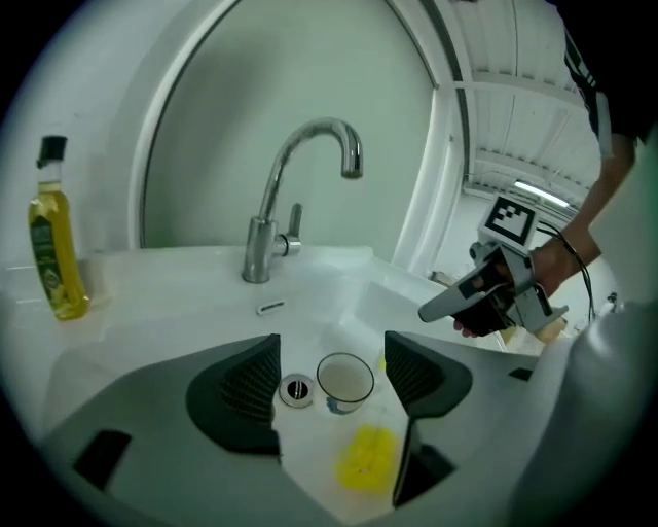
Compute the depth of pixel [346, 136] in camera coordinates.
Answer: Roughly 13.6 centimeters
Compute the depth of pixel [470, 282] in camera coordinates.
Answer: Roughly 14.3 centimeters
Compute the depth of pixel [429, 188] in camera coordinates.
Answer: Roughly 120.6 centimeters
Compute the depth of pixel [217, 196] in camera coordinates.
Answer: Roughly 30.9 centimeters
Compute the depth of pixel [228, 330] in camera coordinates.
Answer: Roughly 18.6 centimeters
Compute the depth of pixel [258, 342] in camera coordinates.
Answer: Roughly 6.7 centimeters
